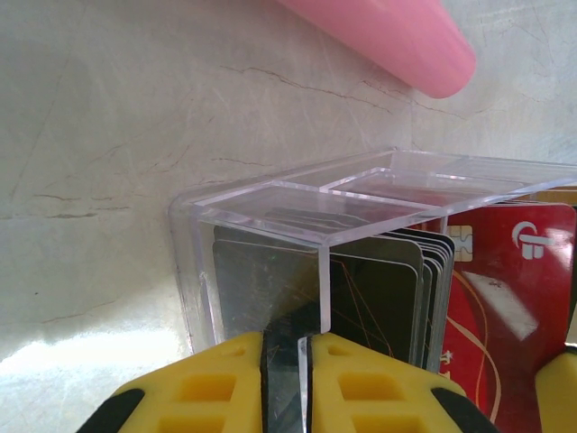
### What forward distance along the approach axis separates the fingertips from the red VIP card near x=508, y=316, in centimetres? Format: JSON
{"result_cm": 0.8}

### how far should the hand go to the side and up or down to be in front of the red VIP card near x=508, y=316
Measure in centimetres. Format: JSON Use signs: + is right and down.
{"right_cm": 6.2, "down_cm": -0.4}

